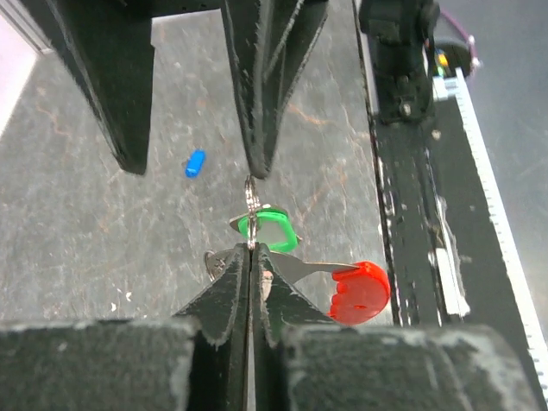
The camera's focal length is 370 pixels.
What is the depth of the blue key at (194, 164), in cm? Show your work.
Real size ≈ 4.7 cm
Opposite edges: (189, 177), (201, 150)
Size in the image = √((201 − 189)² + (177 − 150)²) = 30 px
Depth = focal length × real size ÷ size in the image = 370 × 4.7 ÷ 30 = 58.0 cm
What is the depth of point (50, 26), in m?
0.131
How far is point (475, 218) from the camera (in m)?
0.419
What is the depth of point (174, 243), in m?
0.513
